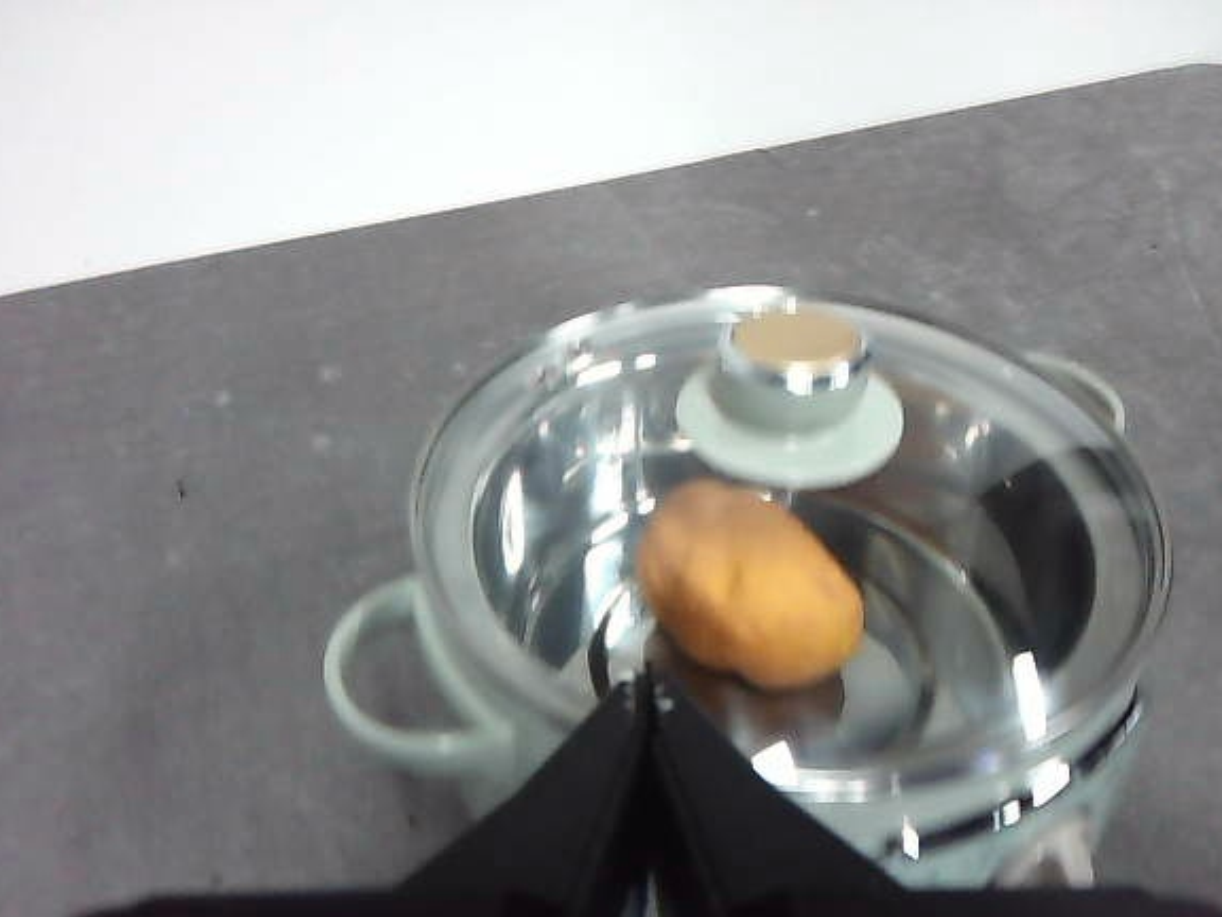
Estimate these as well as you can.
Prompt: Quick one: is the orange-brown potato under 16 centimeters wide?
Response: yes

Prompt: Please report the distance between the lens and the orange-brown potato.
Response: 30.8 centimeters

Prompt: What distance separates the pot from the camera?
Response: 39.5 centimeters

